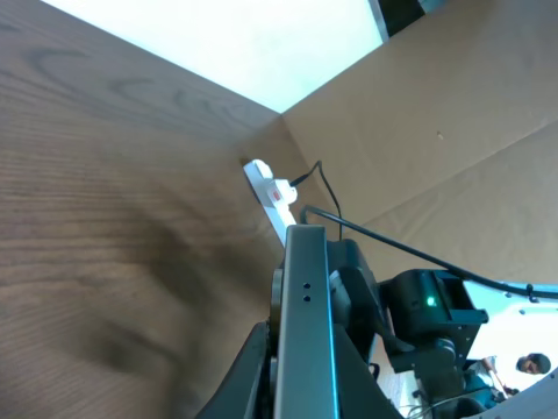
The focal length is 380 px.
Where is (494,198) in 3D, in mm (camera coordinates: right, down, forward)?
(560, -29, 933)

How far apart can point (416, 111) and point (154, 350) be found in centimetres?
91.3

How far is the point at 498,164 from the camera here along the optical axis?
36.59 inches

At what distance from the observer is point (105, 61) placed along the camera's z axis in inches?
20.97

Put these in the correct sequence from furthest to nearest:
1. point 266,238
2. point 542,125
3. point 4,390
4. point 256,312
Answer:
point 542,125
point 266,238
point 256,312
point 4,390

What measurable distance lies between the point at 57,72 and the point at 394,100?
83.9 centimetres

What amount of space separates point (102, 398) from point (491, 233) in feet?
3.084

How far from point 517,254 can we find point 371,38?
2.240 feet

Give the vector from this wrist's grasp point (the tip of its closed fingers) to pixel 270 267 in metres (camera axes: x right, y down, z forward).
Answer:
(-0.020, 0.062, 0.535)

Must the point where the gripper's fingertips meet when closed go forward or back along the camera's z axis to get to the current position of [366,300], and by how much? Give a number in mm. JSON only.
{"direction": "forward", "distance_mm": 197}

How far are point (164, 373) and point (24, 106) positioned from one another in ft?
0.932

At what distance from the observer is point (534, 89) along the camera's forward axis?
2.932 ft

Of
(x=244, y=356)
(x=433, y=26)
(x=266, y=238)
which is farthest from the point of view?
(x=433, y=26)

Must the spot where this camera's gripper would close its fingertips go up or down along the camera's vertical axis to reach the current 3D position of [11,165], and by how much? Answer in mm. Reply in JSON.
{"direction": "up", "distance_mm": 71}

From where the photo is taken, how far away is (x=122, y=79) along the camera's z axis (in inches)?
21.45

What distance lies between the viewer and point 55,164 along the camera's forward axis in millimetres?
374

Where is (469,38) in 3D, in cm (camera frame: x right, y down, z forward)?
(50.2, -45.0, 95.2)

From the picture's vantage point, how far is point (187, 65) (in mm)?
747

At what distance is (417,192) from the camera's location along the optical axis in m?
1.013

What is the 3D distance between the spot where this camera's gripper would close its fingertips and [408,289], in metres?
0.253

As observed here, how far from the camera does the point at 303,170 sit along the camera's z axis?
1092mm

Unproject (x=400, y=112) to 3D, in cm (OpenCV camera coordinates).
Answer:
(34.0, -27.1, 103.0)

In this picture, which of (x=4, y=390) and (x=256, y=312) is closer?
(x=4, y=390)

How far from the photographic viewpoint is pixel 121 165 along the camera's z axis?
0.451 m

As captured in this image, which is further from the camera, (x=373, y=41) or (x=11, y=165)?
(x=373, y=41)

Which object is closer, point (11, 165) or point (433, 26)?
point (11, 165)

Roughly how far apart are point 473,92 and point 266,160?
577 mm
